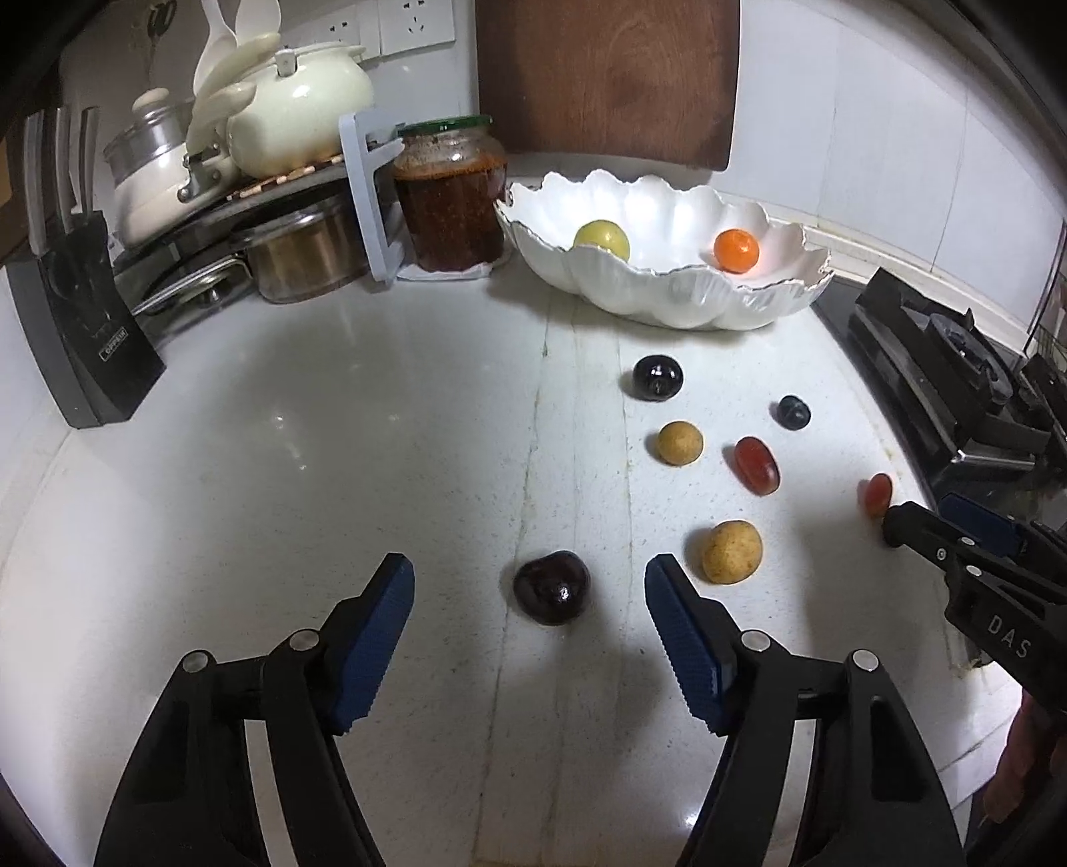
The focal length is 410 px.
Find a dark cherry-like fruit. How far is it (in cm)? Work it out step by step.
Position in the image: (553, 587)
Edge pixels: (517, 603), (590, 577)
Size in the image = sqrt((590 - 517)^2 + (603 - 577)^2) = 77 px
True size ≈ 2.8 cm
Depth = focal length * true size / size in the image = 410 * 2.8 / 77 = 14.9 cm
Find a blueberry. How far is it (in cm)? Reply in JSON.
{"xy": [793, 412], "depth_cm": 20.3}
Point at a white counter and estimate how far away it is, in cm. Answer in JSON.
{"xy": [333, 467], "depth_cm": 20.4}
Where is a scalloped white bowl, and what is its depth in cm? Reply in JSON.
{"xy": [667, 293], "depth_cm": 21.5}
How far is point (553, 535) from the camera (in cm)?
17.4
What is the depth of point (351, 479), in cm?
19.9
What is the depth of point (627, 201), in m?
0.376
